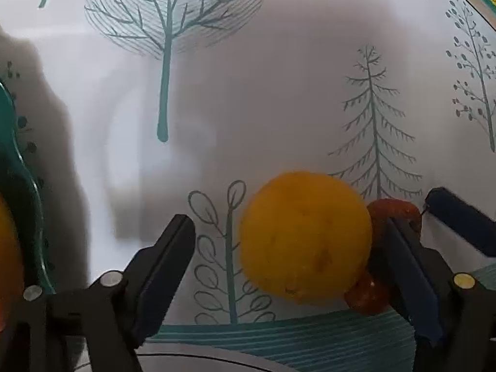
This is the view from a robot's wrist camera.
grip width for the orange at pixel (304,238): 5 cm
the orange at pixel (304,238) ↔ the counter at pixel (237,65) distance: 9 cm
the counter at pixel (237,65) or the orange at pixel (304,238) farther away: the counter
